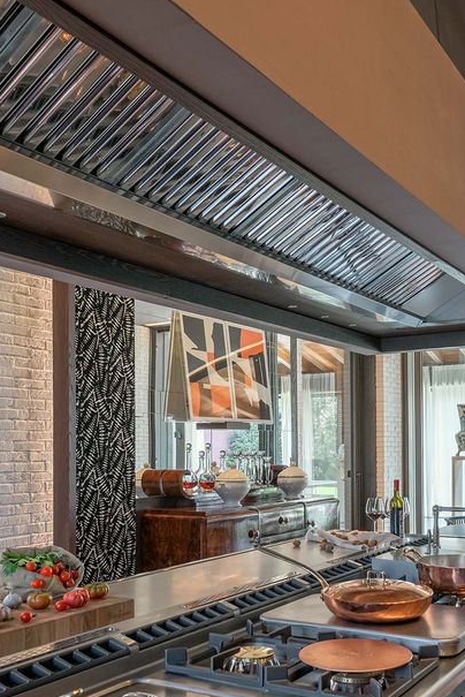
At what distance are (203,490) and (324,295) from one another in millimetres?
3352

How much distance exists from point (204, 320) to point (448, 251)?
4427mm

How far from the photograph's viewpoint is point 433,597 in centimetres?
227

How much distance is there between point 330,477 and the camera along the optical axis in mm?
7846

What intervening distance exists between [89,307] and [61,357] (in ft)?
1.26

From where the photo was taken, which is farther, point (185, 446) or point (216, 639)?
point (185, 446)

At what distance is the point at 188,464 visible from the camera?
6.43 metres

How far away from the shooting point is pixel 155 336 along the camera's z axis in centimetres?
667

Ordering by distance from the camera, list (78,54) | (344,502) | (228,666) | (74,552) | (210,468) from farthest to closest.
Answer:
(344,502)
(210,468)
(74,552)
(228,666)
(78,54)

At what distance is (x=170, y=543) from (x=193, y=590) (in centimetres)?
307

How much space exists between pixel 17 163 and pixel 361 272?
1.36 meters

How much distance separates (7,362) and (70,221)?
3.69 metres

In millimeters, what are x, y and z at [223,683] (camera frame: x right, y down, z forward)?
(-22, 747, 1596)

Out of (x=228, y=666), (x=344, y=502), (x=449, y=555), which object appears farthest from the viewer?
(x=344, y=502)

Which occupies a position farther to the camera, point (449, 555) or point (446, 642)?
point (449, 555)

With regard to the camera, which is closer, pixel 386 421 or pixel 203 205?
pixel 203 205

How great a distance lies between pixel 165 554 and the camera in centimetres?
534

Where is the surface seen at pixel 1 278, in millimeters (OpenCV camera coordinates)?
(-1515, -443, 5214)

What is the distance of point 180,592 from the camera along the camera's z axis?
230 centimetres

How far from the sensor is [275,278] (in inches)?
86.3

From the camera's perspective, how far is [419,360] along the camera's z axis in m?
8.75

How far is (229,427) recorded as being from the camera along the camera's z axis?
22.1 feet

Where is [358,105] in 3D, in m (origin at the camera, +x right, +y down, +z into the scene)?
(0.24, -0.46, 1.48)
